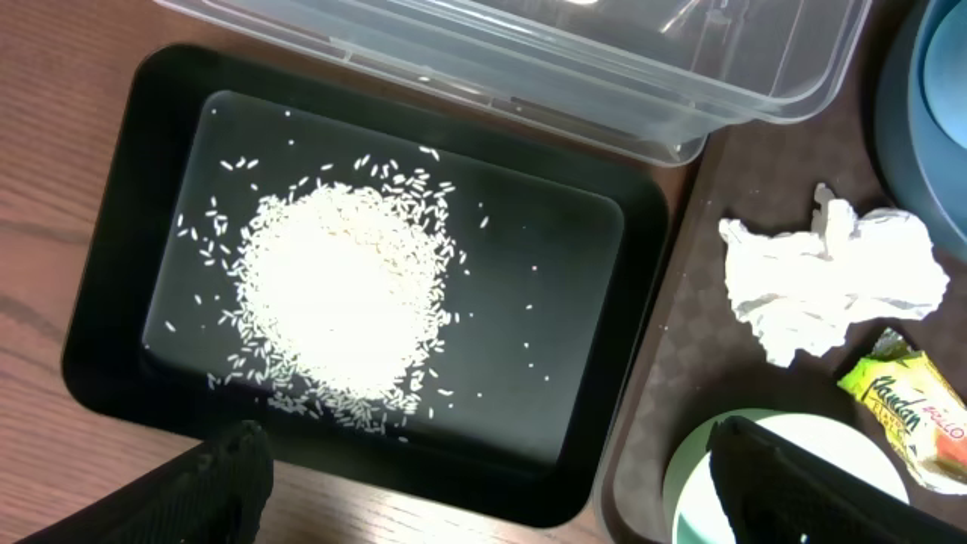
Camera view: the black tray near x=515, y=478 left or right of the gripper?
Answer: right
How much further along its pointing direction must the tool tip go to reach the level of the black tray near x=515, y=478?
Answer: approx. 12.9 cm
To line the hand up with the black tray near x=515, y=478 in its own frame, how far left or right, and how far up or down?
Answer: right: 1.7 cm, down: 15.6 cm
